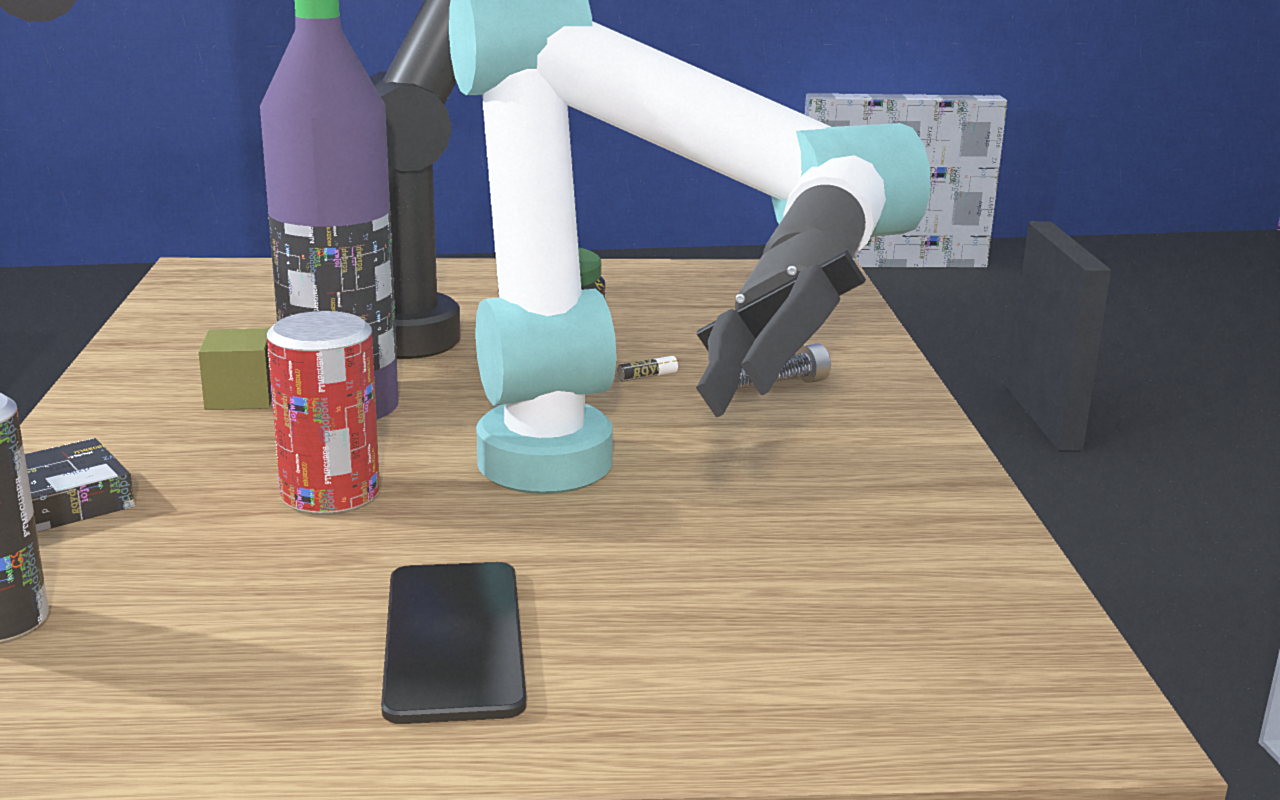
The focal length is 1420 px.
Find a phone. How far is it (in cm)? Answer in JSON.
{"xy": [453, 644], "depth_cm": 77.9}
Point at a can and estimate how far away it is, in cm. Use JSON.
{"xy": [324, 411], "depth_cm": 90.3}
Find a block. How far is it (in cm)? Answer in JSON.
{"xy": [235, 369], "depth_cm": 108.1}
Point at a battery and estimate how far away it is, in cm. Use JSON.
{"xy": [647, 368], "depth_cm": 116.7}
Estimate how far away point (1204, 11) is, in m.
3.827
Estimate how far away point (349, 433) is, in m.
0.915
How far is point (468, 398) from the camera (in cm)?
112.5
